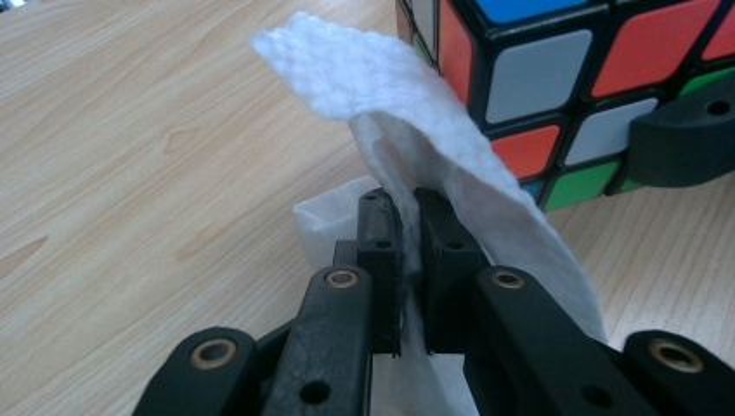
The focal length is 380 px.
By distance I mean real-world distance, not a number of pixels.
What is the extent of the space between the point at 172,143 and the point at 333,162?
0.086 metres

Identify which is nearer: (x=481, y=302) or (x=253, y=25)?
(x=481, y=302)

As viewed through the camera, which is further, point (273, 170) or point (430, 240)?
point (273, 170)

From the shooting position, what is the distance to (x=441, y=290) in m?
0.078

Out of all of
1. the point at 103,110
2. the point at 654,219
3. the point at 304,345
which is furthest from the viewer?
the point at 103,110

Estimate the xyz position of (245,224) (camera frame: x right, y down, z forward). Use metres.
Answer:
(-0.055, 0.007, 0.170)

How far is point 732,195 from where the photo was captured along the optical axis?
6.87 inches

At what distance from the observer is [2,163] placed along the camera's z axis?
19.0cm

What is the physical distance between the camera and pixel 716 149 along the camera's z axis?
0.069m

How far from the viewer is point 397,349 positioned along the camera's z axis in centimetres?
8.3

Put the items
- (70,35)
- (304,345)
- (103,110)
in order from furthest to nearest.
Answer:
(70,35), (103,110), (304,345)

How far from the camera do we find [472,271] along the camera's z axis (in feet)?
0.252

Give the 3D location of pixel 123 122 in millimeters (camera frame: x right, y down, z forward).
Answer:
(-133, -47, 204)

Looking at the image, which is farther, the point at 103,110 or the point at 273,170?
the point at 103,110

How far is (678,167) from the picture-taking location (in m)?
0.074

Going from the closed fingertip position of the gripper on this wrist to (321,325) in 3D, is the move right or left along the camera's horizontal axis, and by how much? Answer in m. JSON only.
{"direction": "left", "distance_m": 0.017}

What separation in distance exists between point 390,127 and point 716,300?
154mm

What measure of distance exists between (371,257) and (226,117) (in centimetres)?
15.9

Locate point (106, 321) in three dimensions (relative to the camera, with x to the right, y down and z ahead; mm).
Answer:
(-103, 45, 148)

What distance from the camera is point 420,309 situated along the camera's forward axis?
9.0 cm

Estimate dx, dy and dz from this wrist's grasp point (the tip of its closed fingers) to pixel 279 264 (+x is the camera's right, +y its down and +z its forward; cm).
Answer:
(-4.7, 1.6, 4.6)

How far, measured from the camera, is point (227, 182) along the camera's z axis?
7.15 inches

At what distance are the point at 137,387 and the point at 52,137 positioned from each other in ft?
0.482

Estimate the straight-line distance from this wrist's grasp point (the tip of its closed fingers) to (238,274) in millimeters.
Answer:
80

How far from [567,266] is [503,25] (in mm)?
57

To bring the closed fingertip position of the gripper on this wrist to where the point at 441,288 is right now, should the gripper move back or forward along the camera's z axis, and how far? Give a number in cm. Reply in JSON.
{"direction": "back", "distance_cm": 3.5}

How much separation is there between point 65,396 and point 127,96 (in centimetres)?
15.6
